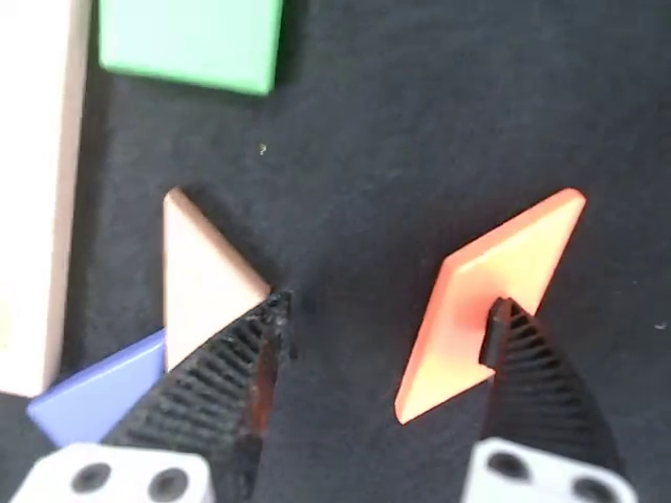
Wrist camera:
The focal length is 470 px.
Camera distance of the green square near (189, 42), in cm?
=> 9.8cm
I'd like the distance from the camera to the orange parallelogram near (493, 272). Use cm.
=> 12.0cm
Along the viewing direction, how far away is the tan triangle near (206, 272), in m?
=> 0.117m
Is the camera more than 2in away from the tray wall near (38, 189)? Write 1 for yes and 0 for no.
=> 1
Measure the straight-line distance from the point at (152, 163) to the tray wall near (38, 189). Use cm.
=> 2.6cm
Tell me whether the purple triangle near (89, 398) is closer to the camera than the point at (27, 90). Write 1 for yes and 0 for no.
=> 0
